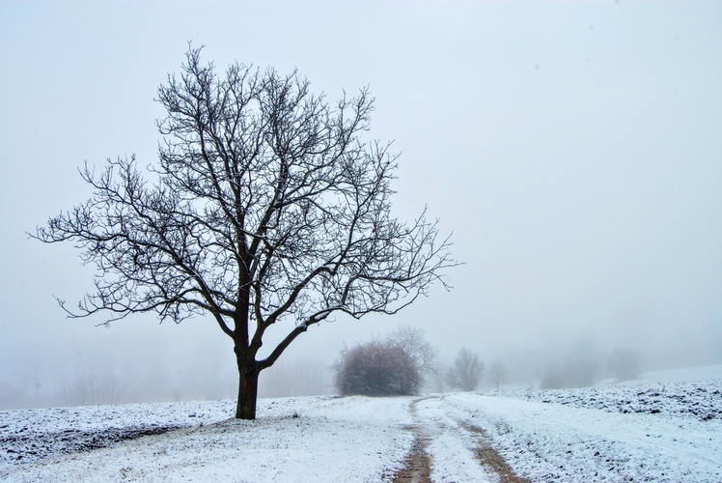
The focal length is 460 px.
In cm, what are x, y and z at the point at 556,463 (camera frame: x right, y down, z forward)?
(449, 509, 1055)

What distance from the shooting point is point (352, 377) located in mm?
51625

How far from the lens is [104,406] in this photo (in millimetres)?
25047

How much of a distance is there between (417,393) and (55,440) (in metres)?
48.0

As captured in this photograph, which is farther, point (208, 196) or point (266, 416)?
point (266, 416)

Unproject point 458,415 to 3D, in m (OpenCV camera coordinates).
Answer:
(4.62, 8.22, 21.66)

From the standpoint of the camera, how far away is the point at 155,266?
15484 millimetres

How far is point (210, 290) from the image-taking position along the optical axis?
16.0m

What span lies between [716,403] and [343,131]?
52.7 feet

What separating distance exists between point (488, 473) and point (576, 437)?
3.39 m

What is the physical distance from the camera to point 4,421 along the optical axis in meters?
17.9

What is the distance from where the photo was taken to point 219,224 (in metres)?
16.1

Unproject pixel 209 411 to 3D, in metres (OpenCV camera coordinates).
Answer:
(-7.41, 8.31, 22.52)

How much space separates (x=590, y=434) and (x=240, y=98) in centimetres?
1604

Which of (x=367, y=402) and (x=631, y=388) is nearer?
(x=631, y=388)

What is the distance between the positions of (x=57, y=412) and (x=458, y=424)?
18135 mm

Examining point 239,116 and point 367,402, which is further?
point 367,402

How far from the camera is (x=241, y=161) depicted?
16.7m

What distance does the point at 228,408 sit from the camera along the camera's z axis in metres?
23.9

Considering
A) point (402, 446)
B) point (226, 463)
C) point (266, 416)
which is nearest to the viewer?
point (226, 463)

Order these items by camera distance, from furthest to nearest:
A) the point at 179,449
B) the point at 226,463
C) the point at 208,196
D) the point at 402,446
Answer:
the point at 208,196
the point at 402,446
the point at 179,449
the point at 226,463

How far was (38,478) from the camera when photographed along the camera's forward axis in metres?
9.38

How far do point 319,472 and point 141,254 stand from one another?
32.0 ft
